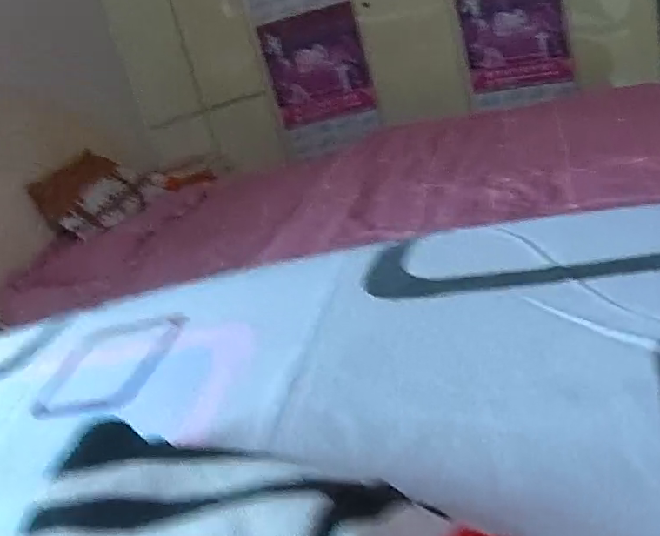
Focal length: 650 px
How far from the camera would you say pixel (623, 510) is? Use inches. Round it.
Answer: Close to 8 inches.
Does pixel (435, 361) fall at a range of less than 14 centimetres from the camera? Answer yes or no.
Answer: no
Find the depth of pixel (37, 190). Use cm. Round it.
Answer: I'd estimate 195 centimetres.
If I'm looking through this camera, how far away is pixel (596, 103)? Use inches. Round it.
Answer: The depth is 65 inches.
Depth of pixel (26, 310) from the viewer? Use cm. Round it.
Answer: I'd estimate 151 centimetres.
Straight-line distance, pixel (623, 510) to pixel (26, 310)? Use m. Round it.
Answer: Best guess: 1.57 metres.
